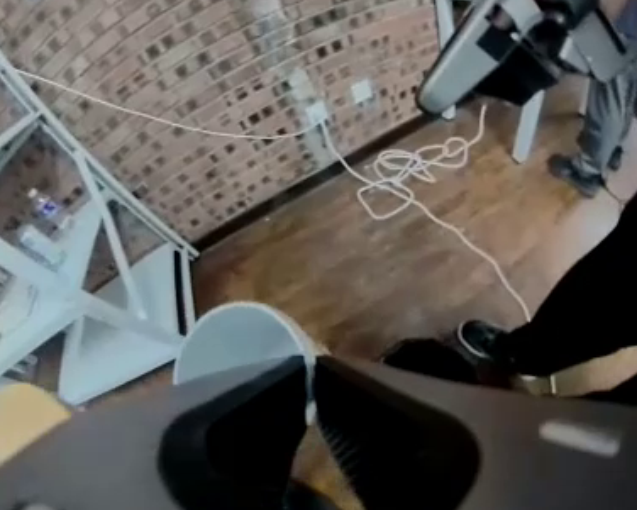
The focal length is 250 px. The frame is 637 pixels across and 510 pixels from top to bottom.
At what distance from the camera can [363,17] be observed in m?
0.753

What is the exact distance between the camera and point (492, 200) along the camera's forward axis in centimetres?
93.1

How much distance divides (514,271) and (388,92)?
3.020 feet

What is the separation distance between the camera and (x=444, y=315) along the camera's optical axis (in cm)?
78.3

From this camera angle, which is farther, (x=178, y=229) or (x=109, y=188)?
(x=178, y=229)

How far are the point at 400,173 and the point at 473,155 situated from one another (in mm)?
377

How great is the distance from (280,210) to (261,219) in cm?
10.5

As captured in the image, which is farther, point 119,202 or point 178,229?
point 178,229

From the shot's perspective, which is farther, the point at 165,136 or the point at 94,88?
the point at 165,136

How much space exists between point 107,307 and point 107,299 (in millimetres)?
683

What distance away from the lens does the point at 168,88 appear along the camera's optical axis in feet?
2.252

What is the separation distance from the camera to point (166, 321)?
0.865m

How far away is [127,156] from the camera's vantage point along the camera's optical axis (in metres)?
0.780

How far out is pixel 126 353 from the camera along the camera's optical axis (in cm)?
83.5

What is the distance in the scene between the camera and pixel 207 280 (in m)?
1.147

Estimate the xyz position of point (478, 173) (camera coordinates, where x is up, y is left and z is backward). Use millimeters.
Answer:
(352, -719, -1019)

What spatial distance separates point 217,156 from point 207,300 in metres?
0.631

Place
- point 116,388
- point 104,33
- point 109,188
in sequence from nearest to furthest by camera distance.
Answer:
point 104,33, point 109,188, point 116,388

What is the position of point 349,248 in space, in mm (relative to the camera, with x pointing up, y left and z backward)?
(27, -126, -1021)

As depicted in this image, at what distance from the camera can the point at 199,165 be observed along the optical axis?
3.080 feet

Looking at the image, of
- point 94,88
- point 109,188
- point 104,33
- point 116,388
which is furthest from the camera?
point 116,388

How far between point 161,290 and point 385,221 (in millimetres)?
977

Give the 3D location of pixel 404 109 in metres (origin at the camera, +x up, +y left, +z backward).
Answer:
(0.721, -0.437, -1.140)
